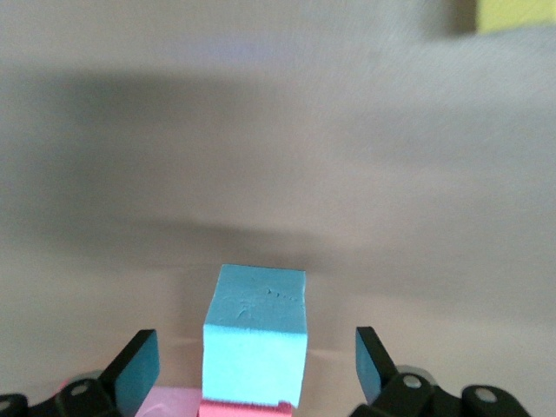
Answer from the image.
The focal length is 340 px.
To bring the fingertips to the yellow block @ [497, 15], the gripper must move 120mm to the right, 156mm up and 21mm forward.
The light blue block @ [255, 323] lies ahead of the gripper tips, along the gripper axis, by 21mm.
